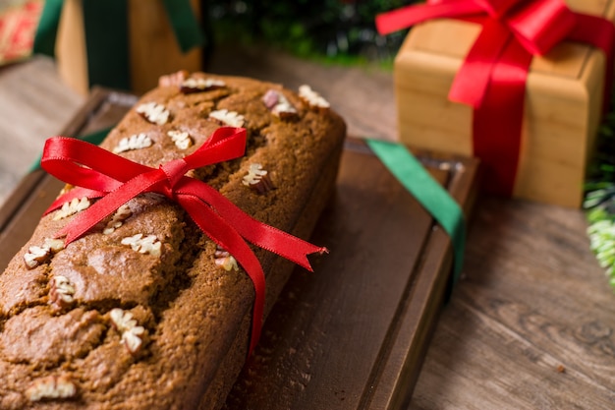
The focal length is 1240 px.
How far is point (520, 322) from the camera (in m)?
0.585
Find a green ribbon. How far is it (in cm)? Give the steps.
Location: (425, 195)
Opposite edges: (383, 141), (463, 263)
Apparent span = sqrt((463 - 383)^2 + (263 - 141)^2) = 146 px
Real span ≈ 7.2 cm
Distance from the camera = focal length * real span / apparent span = 1240 * 7.2 / 146 = 61.2 cm
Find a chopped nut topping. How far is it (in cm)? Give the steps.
Location: (51, 388)
Opposite edges: (26, 391), (74, 385)
Apparent span = sqrt((74 - 26)^2 + (391 - 385)^2) = 48 px
Real span ≈ 1.8 cm
Distance from the camera = focal length * real span / apparent span = 1240 * 1.8 / 48 = 46.5 cm
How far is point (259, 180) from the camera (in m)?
0.533
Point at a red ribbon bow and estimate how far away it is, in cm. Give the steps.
Location: (179, 190)
Opposite edges: (43, 150), (324, 251)
Apparent span = sqrt((324 - 43)^2 + (251 - 150)^2) = 299 px
Real span ≈ 12.4 cm
Distance from the camera = focal length * real span / apparent span = 1240 * 12.4 / 299 = 51.4 cm
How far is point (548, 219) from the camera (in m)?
0.643
